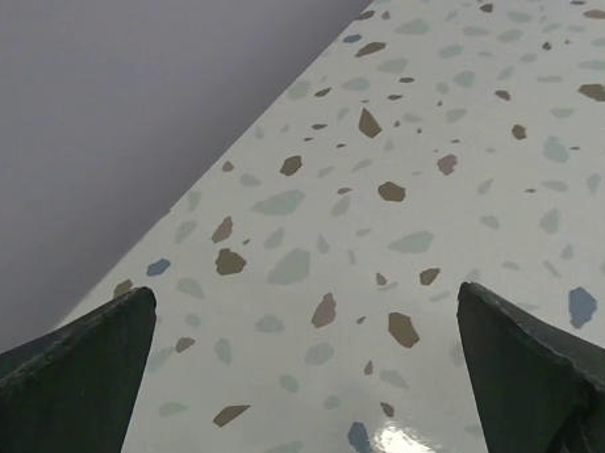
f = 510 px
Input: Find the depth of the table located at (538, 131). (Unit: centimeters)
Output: Approximately 30.6 cm.
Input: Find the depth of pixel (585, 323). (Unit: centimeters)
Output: Approximately 22.8 cm.
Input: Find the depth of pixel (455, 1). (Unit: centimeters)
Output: Approximately 41.8 cm.
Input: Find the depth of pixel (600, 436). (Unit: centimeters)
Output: Approximately 7.3 cm.
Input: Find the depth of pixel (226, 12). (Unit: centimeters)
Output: Approximately 38.0 cm.
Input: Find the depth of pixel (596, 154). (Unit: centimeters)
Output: Approximately 28.3 cm.
